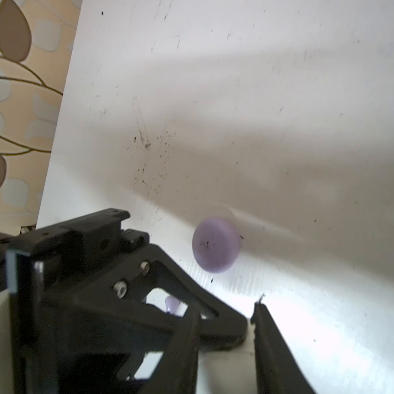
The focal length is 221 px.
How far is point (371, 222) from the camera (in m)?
0.15
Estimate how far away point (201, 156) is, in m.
0.24
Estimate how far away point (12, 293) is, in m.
0.10
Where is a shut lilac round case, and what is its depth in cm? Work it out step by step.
Position in the image: (215, 244)
Endpoints: (192, 245), (240, 245)
Apparent span = 240 - 192 = 48 px
True span: about 4.6 cm
Depth = focal length * true span / apparent span = 221 * 4.6 / 48 = 21.2 cm
